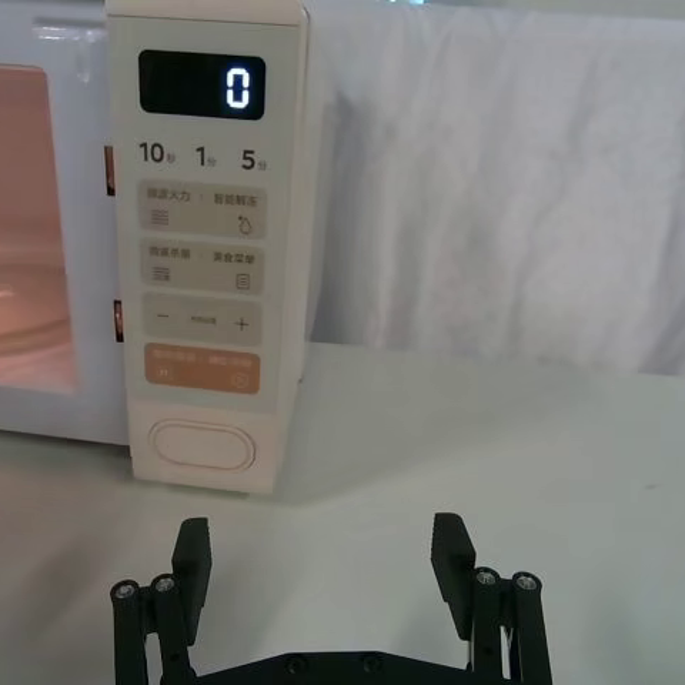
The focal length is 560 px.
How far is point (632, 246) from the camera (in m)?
0.56
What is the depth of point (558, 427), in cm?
42.6
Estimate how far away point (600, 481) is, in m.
0.37
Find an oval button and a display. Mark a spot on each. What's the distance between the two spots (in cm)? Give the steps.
Oval button: pixel (206, 447), depth ≈ 29.9 cm
Display: pixel (203, 84), depth ≈ 22.8 cm
Gap across the image ≈ 16.1 cm
Depth gap = 29.9 - 22.8 = 7.1 cm
Distance = √(gap across the image² + depth gap²) = √(16.1² + 7.1²) = 17.6 cm
